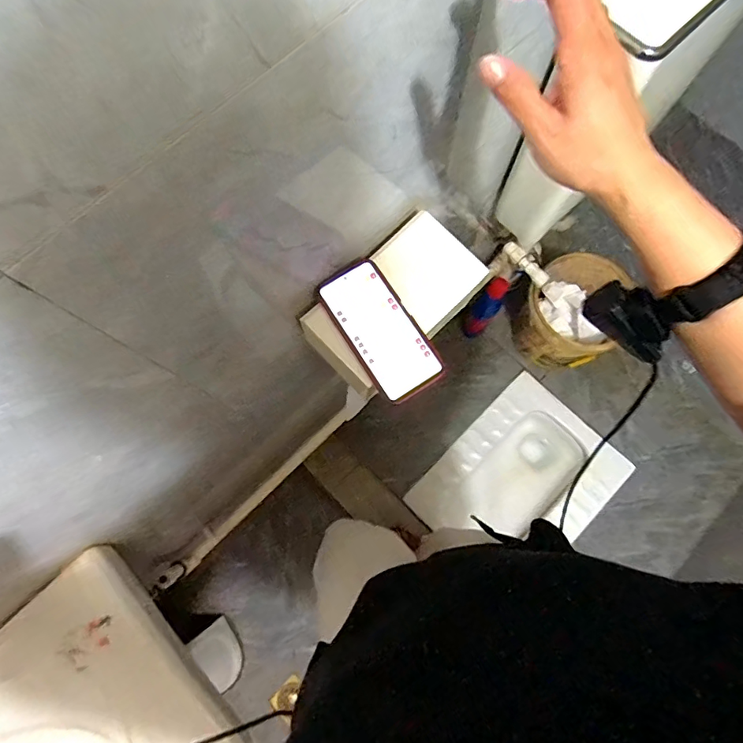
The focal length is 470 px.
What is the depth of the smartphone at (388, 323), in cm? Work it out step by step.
Edge pixels: (341, 271), (419, 391)
True size across the line of sight ≈ 16.3 cm
Size in the image = √((419 - 341)² + (391 - 271)²) = 143 px
Depth = focal length · true size / size in the image = 470 · 16.3 / 143 = 53.6 cm
